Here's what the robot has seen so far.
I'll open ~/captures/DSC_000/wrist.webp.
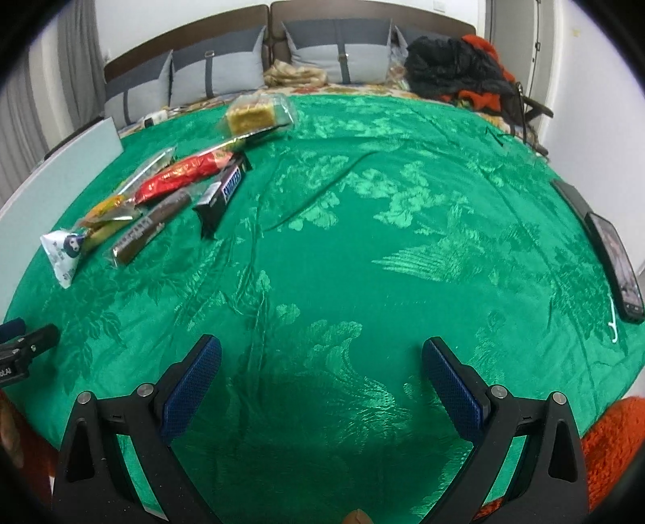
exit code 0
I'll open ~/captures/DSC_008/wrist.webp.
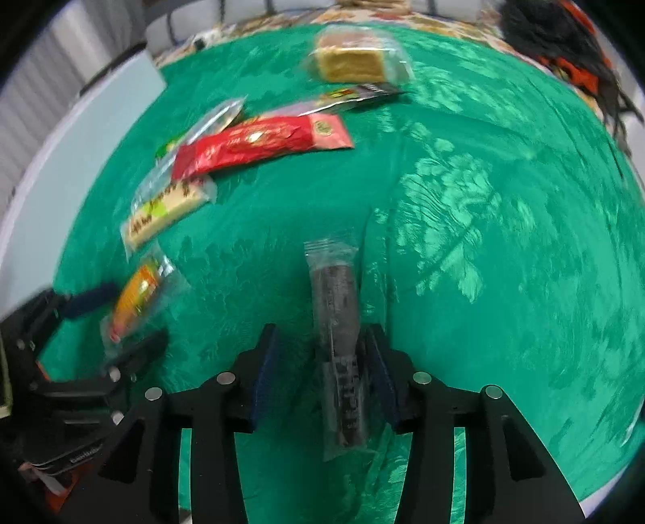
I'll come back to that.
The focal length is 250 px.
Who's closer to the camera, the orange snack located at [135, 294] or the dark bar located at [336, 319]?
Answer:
dark bar
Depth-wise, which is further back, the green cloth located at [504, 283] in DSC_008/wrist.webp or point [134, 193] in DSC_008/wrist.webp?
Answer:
point [134, 193] in DSC_008/wrist.webp
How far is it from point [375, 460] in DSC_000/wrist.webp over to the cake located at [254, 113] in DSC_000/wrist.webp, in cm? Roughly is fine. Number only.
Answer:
38
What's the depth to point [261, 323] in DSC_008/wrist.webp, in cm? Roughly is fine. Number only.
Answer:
14
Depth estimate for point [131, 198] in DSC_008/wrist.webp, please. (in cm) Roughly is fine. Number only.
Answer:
20
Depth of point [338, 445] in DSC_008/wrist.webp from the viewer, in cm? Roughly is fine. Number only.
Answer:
10
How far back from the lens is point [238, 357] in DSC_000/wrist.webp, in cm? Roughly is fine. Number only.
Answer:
12
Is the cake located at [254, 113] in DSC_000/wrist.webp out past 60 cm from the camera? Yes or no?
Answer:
No
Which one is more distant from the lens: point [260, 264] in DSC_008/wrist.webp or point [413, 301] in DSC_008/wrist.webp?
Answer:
point [260, 264] in DSC_008/wrist.webp
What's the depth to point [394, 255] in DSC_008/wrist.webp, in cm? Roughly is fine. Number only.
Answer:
14
